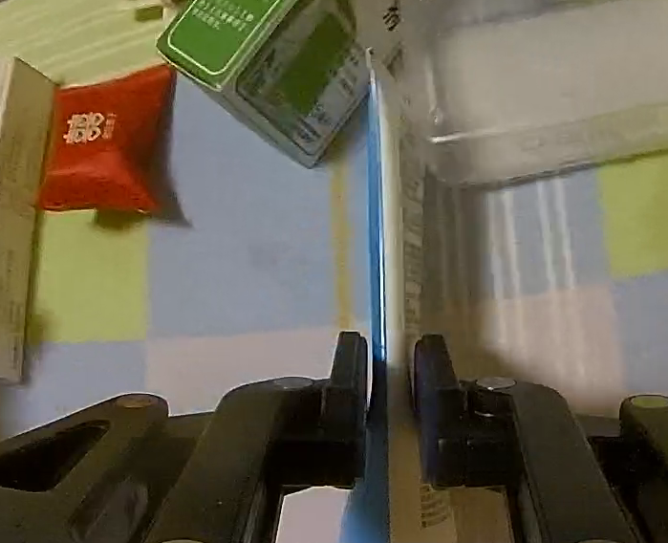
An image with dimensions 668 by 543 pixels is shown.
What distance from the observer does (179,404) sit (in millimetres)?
221

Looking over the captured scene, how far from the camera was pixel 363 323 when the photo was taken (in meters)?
0.203

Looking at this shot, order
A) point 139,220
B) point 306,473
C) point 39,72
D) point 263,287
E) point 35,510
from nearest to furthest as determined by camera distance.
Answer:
1. point 35,510
2. point 306,473
3. point 263,287
4. point 139,220
5. point 39,72

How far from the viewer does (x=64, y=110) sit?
24.1 cm

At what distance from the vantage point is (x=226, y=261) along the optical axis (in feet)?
0.742

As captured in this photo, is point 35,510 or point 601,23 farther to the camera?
point 601,23

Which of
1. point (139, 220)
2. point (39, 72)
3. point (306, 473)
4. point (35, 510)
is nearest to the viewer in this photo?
point (35, 510)

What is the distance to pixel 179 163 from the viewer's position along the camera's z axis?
243mm

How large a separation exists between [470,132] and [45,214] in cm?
16.6

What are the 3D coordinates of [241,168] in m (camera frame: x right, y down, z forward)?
(-0.031, -0.033, 0.232)

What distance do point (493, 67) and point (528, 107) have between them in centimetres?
1.8

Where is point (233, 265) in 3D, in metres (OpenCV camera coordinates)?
(-0.032, -0.002, 0.225)

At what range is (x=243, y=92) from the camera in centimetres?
17.9

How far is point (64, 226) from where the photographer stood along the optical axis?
25.9 centimetres

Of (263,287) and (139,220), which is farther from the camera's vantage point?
(139,220)

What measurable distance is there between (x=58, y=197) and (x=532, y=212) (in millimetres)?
153

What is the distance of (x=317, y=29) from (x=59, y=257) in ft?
0.449

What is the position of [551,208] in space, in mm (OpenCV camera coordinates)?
(59, -16, 188)

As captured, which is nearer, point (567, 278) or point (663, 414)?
point (663, 414)

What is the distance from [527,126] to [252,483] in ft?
0.493

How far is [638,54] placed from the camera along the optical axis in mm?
186

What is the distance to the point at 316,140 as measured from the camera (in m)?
0.211

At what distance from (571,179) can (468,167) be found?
0.029 metres
